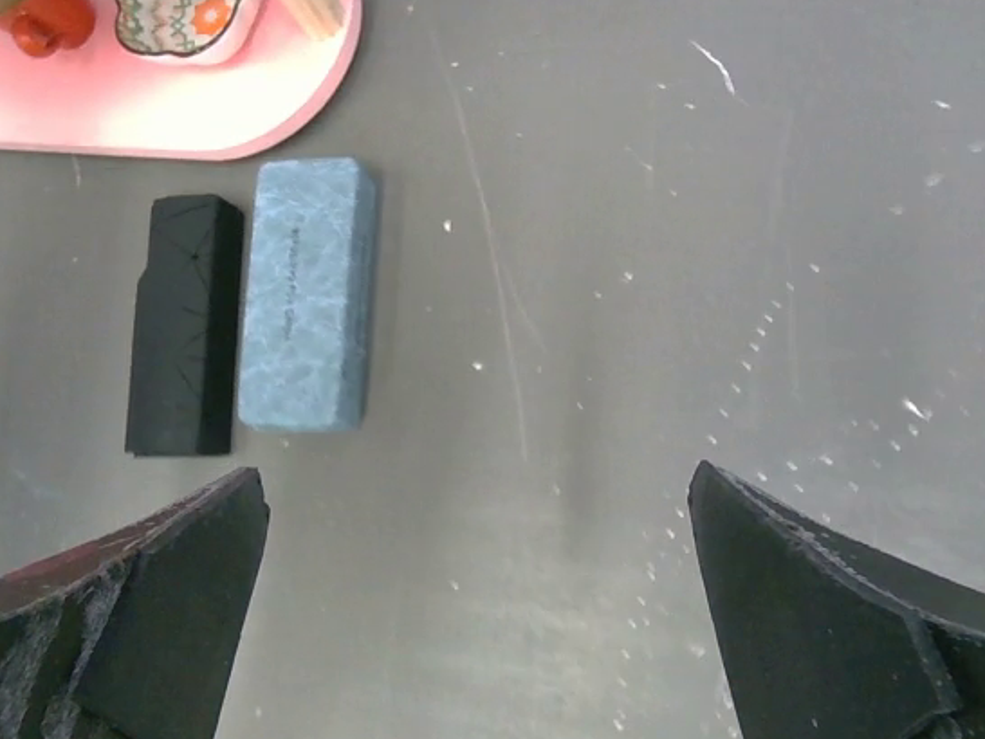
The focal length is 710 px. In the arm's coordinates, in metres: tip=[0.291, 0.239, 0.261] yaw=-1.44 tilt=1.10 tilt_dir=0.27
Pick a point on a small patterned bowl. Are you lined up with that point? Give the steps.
Small patterned bowl: at (186, 2)
Where the gripper would land if lowered vertically: (601, 515)
Error right in the image ≈ -0.229 m
Error up in the image ≈ 0.299 m
Image right, in the arm's axes = (cos(yaw), sin(yaw)) = (cos(-1.44), sin(-1.44)) = (0.130, -0.991)
Image up, in the arm's axes = (-sin(yaw), cos(yaw)) = (0.991, 0.130)
Move = error right * image right + error up * image up = -0.229 * (0.130, -0.991) + 0.299 * (0.991, 0.130) = (0.267, 0.266) m
Goal = tip + move = (0.291, 0.239) + (0.267, 0.266) = (0.558, 0.505) m
Length of the move = sqrt(0.267^2 + 0.266^2) = 0.377 m
Lined up (within 0.02 m)? 0.377 >= 0.02, so no
